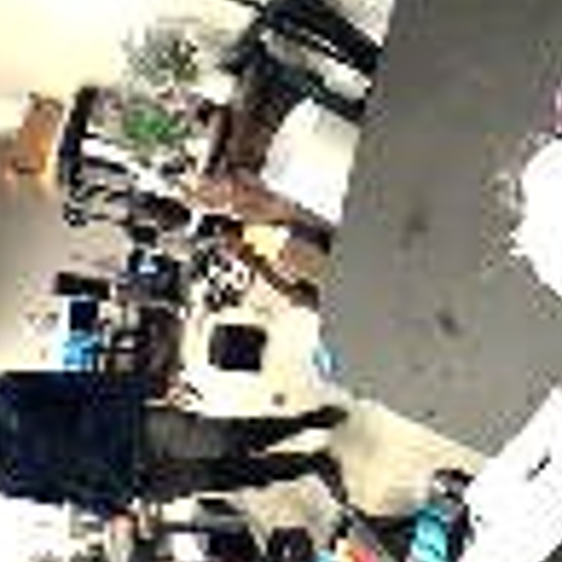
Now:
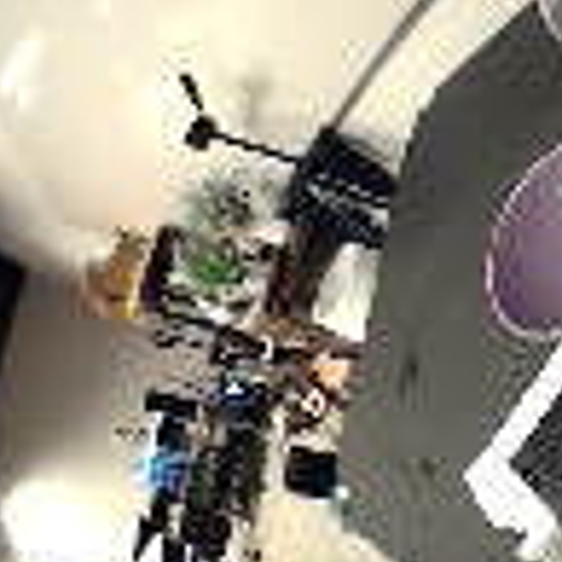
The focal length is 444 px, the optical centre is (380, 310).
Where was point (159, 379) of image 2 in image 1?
[67, 259]
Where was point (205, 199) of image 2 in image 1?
[144, 52]
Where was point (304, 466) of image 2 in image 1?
[234, 343]
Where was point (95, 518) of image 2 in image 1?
hidden
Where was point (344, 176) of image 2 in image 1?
[308, 25]
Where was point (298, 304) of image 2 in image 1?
[243, 163]
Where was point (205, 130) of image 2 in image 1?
out of view
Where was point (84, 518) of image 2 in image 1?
out of view
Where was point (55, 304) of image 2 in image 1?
out of view
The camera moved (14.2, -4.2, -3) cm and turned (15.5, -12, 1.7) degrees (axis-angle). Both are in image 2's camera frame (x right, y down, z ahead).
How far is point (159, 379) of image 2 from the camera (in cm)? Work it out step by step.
Same point in image 1: (67, 259)
Lens distortion: too large to triangulate
Estimated depth ≈ 562.6 cm
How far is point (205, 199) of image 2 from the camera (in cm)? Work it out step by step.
Same point in image 1: (144, 52)
Lens distortion: too large to triangulate
Estimated depth ≈ 149.9 cm
